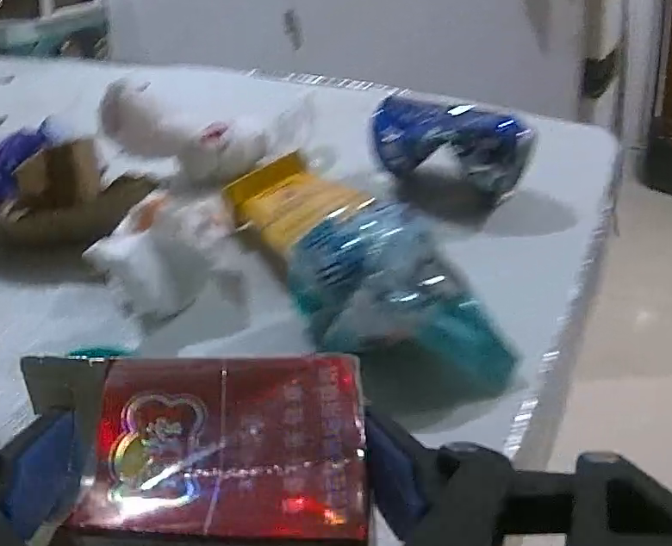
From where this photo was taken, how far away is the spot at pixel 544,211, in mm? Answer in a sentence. The spot at pixel 544,211 sits 418 millimetres from the camera.
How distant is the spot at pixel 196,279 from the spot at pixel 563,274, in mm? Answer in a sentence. The segment joining the spot at pixel 563,274 and the spot at pixel 196,279 has a length of 204 millimetres.
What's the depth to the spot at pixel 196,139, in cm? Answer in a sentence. From the lens, the spot at pixel 196,139 is about 44.1 centimetres away.
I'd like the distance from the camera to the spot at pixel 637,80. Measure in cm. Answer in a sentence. The estimated depth of the spot at pixel 637,80 from the camera is 254.1 centimetres.
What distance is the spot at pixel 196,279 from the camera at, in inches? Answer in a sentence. From the lens, the spot at pixel 196,279 is about 12.5 inches away.
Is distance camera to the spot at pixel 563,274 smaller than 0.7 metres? yes
